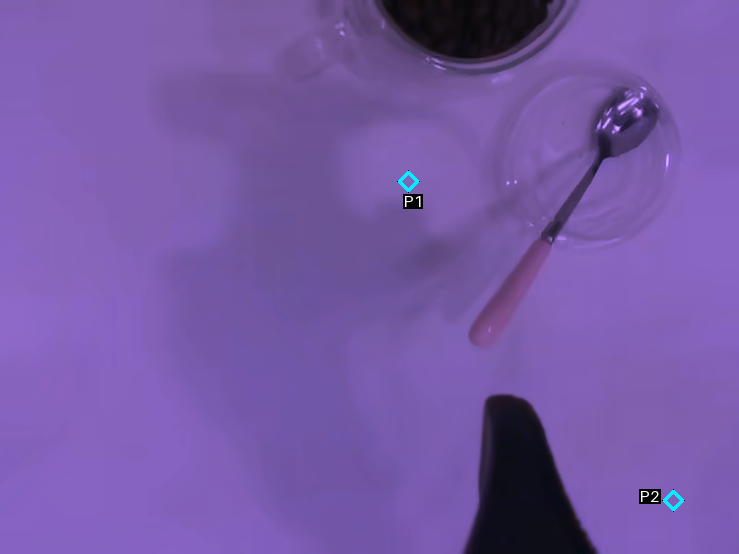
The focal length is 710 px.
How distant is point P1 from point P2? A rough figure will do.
234 mm.
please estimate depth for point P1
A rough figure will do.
351 mm.
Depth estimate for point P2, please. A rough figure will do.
400 mm.
